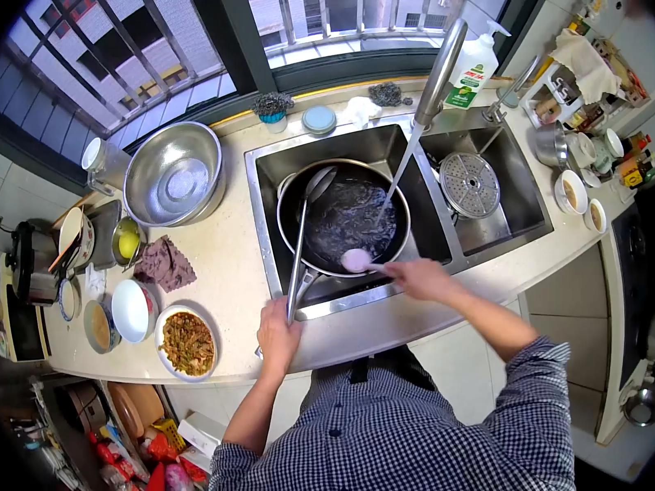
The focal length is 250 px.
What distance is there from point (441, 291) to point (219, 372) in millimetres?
470

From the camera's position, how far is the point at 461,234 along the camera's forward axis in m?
0.709

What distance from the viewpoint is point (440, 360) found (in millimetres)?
1183

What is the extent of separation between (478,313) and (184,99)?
92.0cm

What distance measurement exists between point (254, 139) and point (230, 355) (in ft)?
1.651

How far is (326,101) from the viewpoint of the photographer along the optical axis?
54.5 cm

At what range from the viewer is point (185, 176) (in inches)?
19.88

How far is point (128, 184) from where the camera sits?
424 mm

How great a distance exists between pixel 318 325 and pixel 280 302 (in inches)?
3.93

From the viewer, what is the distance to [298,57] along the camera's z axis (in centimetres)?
59.7

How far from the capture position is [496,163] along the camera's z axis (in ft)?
2.116

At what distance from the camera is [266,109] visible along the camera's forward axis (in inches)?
18.55

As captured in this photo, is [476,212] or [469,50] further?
[476,212]

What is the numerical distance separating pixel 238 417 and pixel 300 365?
0.576 ft

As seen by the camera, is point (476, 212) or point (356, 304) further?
point (476, 212)

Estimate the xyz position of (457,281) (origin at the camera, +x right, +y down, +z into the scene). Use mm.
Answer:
(194, 56, 341)

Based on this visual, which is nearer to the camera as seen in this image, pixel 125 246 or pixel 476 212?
pixel 125 246

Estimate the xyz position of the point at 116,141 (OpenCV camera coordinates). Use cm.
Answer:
(-75.3, -35.6, 59.6)

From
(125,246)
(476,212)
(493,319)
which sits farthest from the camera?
(476,212)

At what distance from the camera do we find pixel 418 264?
38.3cm

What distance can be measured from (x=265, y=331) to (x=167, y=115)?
0.691 meters

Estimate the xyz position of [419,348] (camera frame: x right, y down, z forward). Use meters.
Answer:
(0.491, 0.558, 1.215)

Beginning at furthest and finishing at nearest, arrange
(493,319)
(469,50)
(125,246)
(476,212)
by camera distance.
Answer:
(476,212) → (125,246) → (469,50) → (493,319)
